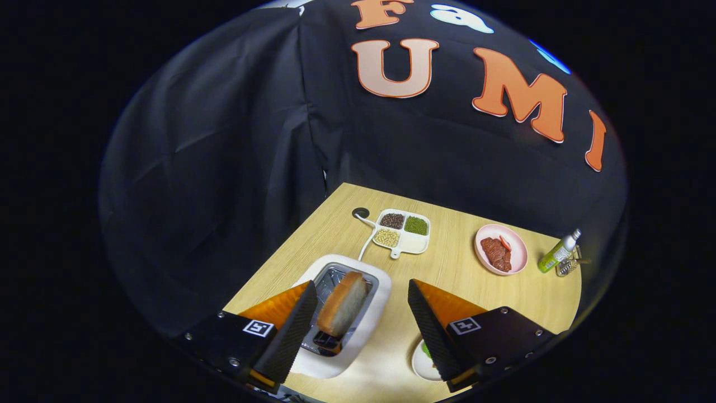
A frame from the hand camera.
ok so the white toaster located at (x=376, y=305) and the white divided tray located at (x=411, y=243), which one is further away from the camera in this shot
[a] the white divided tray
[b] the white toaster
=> [a]
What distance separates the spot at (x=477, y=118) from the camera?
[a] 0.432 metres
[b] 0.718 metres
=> [a]
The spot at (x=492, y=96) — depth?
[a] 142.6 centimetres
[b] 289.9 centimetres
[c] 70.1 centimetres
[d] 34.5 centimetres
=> [d]
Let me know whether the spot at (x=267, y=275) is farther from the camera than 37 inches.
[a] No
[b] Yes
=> [a]
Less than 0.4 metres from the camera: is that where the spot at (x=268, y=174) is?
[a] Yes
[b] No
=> [b]
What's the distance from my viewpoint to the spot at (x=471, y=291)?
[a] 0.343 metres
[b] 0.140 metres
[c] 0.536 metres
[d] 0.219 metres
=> [a]
